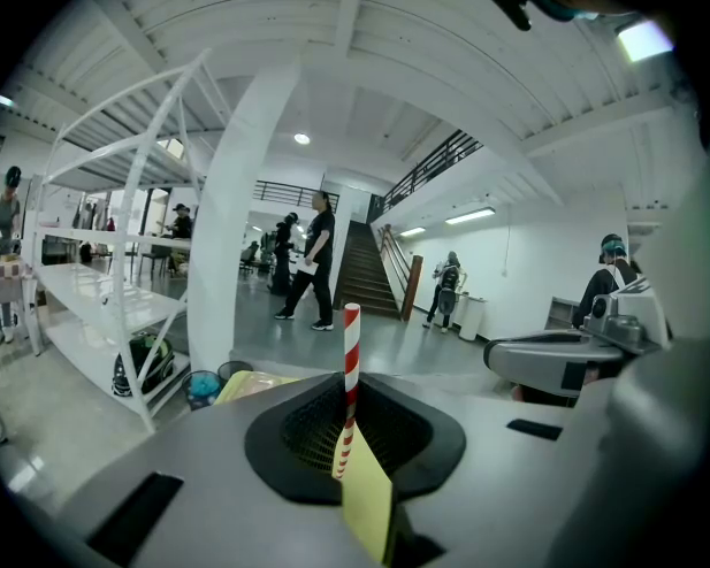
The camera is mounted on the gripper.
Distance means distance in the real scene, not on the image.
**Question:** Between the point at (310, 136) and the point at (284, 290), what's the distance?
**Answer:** 18.3 feet or so.

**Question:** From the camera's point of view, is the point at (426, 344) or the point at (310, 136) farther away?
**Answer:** It's the point at (310, 136).

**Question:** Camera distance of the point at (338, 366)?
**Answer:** Estimated at 4.5 feet.

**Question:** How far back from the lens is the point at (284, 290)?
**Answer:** That's 10.7 feet.

